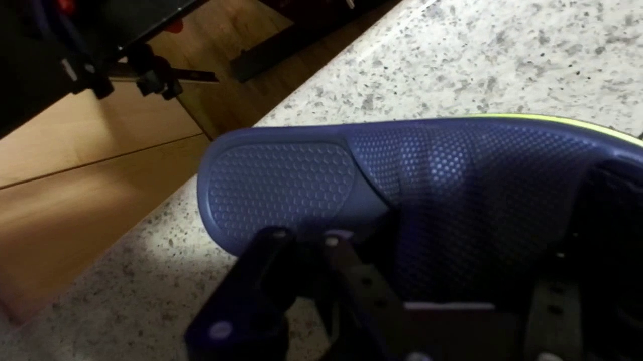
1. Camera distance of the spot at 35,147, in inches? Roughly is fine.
The spot at 35,147 is at a depth of 24 in.
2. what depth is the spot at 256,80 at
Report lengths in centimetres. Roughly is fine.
The spot at 256,80 appears at a camera distance of 114 cm.
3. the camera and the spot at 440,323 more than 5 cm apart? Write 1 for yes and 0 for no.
1
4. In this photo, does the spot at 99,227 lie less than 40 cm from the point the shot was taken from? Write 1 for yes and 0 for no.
0
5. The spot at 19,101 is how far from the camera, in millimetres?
Along the camera's viewing axis, the spot at 19,101 is 314 mm out.
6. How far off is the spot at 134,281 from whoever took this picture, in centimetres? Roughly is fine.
The camera sees the spot at 134,281 at a depth of 36 cm.
